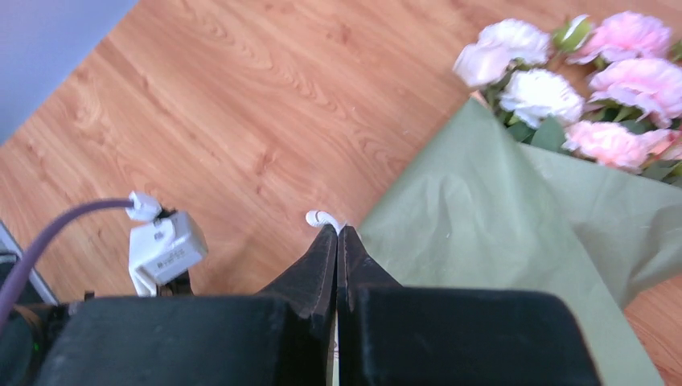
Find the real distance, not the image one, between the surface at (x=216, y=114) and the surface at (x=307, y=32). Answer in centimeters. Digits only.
15.0
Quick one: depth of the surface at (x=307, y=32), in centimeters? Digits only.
42.1
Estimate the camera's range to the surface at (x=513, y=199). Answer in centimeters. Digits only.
26.2
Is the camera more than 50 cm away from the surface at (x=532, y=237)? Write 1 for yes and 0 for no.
0
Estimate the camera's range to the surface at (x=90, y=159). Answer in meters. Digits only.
0.441
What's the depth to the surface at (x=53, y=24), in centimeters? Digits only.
47.0
